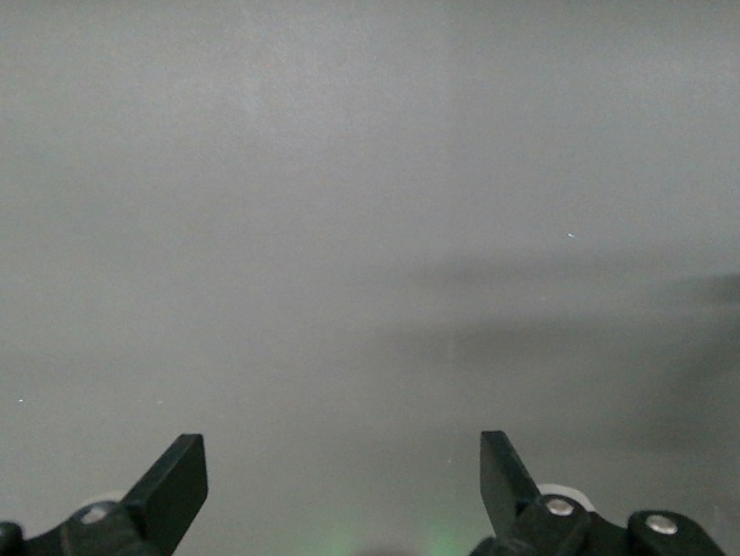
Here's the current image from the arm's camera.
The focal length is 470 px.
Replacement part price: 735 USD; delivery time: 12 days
**How far from the point at 256,79 is the table near 344,474 in centimetres? A rough figure will do. Leave out the unit.**
50

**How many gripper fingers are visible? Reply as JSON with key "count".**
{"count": 2}

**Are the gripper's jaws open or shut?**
The gripper's jaws are open.

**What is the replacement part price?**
735 USD

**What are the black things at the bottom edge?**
Gripper fingers

**distance camera the table near 344,474
Use centimetres. A rough figure will do. Leave out the unit.**
63

